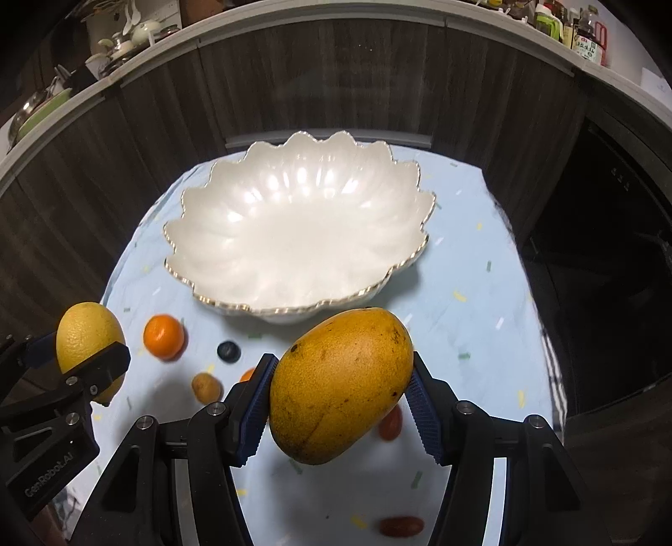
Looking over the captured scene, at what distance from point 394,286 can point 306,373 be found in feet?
0.584

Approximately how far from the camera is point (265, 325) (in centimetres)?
23.7

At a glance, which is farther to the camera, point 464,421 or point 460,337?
point 460,337

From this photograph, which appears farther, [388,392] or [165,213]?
[165,213]

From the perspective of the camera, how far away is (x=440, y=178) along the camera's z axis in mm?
348

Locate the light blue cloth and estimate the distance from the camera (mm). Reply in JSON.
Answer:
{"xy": [471, 286], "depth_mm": 244}

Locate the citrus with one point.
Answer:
[86, 340]

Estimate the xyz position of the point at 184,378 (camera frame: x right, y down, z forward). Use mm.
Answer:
(-148, 84, 206)

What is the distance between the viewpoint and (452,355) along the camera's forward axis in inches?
8.21

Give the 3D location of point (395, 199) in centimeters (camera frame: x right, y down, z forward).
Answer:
(6.3, -10.3, 27.9)

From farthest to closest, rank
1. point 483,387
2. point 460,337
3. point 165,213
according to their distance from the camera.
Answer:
point 165,213
point 460,337
point 483,387

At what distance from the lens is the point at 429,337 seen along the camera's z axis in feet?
0.723

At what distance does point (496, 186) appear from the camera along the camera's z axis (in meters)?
0.617

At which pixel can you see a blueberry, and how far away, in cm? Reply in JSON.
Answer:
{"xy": [229, 351], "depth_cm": 21.3}

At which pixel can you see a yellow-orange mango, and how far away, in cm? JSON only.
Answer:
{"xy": [340, 384], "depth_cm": 8.7}

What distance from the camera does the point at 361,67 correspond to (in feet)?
1.386

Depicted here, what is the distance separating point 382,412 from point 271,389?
45 millimetres

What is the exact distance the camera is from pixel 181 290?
26.2 centimetres

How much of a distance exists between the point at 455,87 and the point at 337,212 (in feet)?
1.540

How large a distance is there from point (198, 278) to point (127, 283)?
160 mm

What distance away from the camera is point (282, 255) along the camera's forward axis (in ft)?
0.903

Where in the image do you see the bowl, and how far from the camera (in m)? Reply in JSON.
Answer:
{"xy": [235, 227], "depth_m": 0.304}
